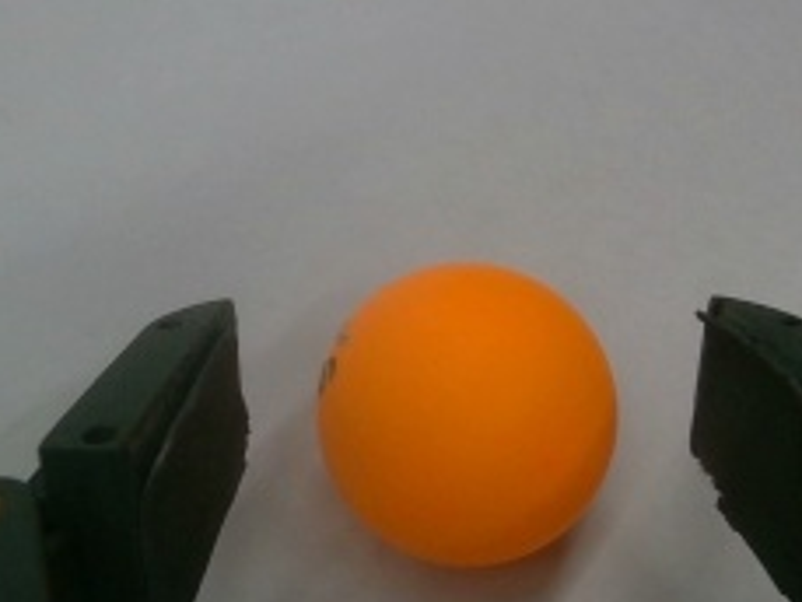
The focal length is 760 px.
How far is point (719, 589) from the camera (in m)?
0.115
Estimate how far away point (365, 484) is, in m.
0.094
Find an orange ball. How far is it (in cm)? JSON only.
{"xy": [467, 411], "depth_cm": 8.7}
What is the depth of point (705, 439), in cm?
9.5
